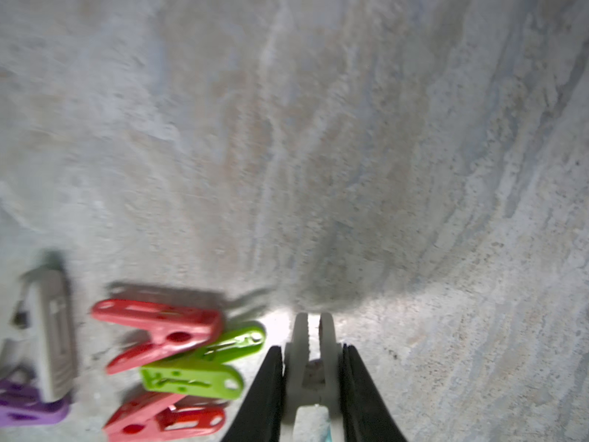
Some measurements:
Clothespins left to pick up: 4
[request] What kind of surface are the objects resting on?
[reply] A grey, streaked, stone-like surface
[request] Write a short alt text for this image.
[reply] Colourful clothespins on a mottled grey surface beside a robot gripper.
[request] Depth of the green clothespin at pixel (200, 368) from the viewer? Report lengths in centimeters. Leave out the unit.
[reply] 10.6
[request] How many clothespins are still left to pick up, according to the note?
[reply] 4 clothespins
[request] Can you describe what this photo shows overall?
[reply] Several colourful clothespins, in red, green, purple and grey, lie grouped at the lower left of a grey, streaked surface. A gripper reaches in from the bottom edge, and most of the rest of the surface is empty.
